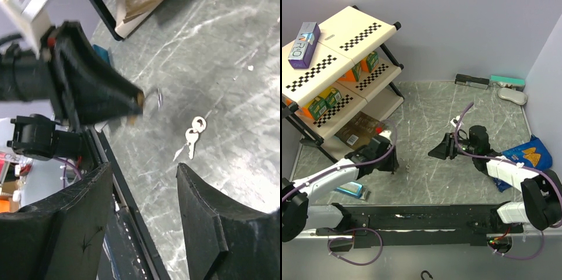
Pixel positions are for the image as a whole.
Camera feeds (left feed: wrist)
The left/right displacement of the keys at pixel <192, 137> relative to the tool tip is six centimetres right.
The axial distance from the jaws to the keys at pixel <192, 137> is eleven centimetres.
